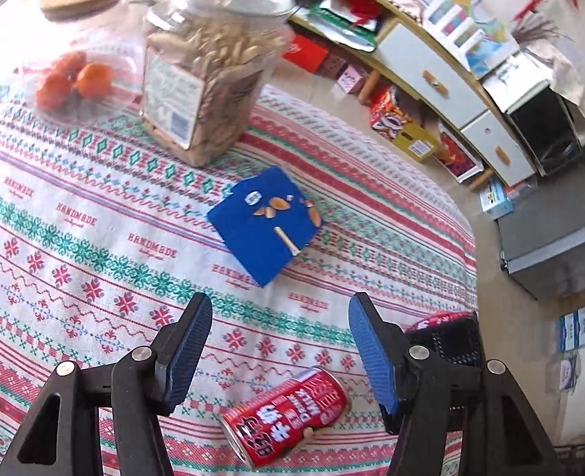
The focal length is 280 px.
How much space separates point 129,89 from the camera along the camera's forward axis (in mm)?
231

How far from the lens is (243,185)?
0.225 metres

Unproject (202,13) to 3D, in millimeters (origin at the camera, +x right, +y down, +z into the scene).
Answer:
(-52, -131, 118)

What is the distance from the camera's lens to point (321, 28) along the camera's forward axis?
72.2cm

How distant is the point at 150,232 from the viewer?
205 millimetres

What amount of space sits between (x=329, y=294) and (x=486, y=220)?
1484 millimetres

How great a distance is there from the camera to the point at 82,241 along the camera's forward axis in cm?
17.3

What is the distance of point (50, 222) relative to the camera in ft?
0.530

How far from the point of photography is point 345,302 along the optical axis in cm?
27.1

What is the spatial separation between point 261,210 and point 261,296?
72mm

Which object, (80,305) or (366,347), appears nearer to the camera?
(366,347)

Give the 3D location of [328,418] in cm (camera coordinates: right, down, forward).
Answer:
(2.7, 13.0, 17.0)

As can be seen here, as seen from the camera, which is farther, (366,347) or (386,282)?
(386,282)

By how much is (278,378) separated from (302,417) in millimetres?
56

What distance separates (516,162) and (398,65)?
2.493 ft

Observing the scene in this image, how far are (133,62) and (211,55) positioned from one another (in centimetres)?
18.7

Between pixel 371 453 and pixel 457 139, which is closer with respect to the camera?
pixel 371 453

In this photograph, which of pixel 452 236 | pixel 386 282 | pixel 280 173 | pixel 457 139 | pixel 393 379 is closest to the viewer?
pixel 393 379

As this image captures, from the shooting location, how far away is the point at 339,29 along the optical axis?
0.716 m

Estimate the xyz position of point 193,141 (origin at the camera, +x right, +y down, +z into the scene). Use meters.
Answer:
(-0.081, -0.079, 0.211)

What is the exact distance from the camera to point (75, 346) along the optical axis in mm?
146

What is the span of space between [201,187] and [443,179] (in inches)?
48.70

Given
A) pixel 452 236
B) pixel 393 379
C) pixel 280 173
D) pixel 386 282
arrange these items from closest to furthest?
1. pixel 393 379
2. pixel 280 173
3. pixel 386 282
4. pixel 452 236
